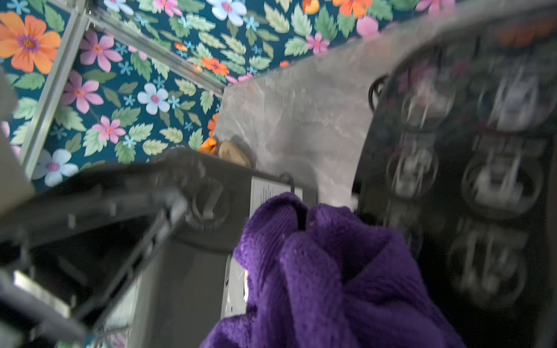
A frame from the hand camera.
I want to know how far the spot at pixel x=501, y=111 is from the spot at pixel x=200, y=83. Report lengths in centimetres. Close to 86.8 cm.
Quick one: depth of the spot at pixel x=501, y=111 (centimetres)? Approximately 8.3 cm.
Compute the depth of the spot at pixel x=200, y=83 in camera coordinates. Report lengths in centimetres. About 81.8 cm from the camera.
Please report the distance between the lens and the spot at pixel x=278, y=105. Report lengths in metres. 0.587 m, roughly.
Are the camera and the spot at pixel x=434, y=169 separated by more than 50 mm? Yes.
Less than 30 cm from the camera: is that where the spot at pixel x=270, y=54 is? No.
